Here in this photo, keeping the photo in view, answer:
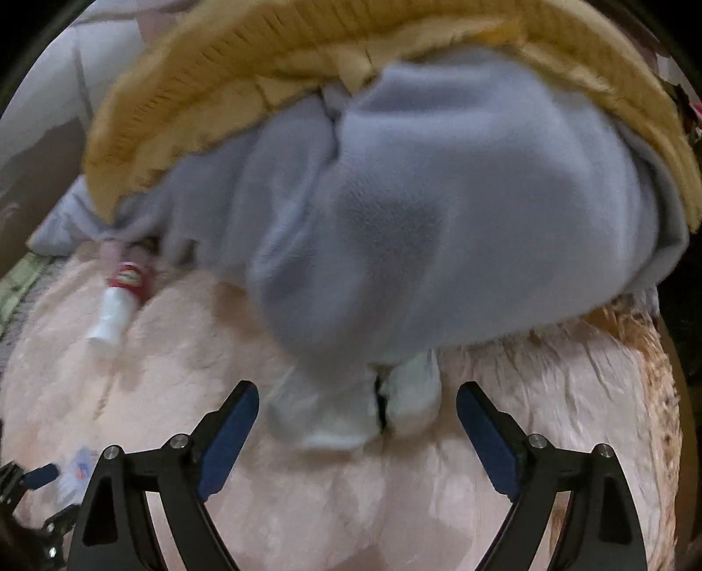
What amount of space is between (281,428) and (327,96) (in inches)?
6.67

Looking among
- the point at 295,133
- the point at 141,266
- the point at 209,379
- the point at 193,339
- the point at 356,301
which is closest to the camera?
the point at 356,301

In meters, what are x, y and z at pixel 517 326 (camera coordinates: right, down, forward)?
(0.067, 0.006, 0.096)

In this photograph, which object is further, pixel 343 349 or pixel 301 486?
pixel 301 486

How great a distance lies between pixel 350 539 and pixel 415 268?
136 millimetres

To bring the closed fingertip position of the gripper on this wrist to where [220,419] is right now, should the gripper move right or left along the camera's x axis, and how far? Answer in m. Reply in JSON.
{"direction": "left", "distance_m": 0.047}

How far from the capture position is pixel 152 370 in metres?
0.20

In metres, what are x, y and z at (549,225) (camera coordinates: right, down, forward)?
(0.058, -0.026, 0.062)

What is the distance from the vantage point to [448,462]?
121 millimetres

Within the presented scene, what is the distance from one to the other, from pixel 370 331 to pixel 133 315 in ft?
0.83

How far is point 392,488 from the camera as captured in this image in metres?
0.12

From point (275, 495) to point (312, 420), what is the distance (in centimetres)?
6.4

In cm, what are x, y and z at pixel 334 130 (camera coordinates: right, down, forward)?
(-0.9, -8.5, 10.6)

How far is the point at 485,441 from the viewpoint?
0.258 feet

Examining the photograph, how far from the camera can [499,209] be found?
0.06m

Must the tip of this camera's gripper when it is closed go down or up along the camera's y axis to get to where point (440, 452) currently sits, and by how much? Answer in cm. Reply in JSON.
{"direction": "down", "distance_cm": 3.8}

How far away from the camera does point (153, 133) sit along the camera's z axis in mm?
159

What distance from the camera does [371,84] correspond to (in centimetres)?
8.7

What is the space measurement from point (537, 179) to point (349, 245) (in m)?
0.06

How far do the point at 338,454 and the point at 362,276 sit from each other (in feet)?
0.34

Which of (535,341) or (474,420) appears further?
(535,341)

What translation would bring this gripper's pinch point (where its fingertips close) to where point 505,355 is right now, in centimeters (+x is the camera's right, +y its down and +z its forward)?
(8.2, -1.3, 0.2)

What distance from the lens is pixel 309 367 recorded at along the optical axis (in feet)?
0.36

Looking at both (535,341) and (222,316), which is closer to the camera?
(535,341)

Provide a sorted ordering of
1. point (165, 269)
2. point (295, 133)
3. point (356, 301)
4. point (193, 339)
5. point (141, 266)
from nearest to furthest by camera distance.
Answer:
point (356, 301) < point (295, 133) < point (193, 339) < point (141, 266) < point (165, 269)

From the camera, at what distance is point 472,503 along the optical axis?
10.3 centimetres

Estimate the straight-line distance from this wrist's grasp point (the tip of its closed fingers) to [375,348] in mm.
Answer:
37
